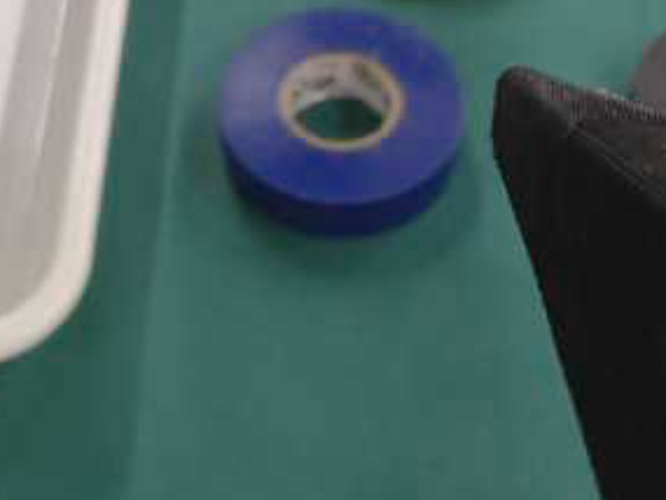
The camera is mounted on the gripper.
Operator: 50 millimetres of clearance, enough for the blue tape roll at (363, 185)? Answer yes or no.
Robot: No.
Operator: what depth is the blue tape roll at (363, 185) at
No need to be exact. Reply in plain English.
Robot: That's 431 millimetres.
